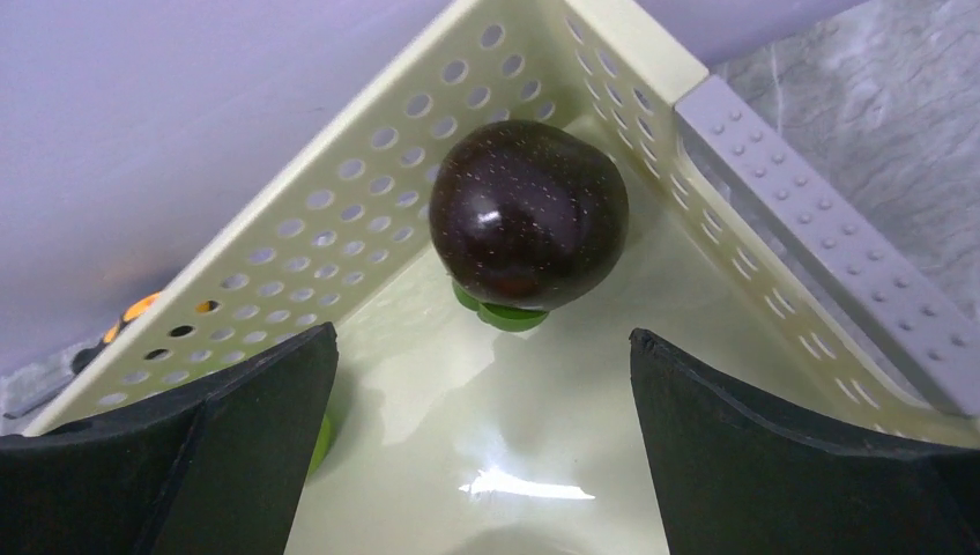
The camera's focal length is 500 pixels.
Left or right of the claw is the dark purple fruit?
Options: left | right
right
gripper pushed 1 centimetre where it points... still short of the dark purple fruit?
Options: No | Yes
Yes
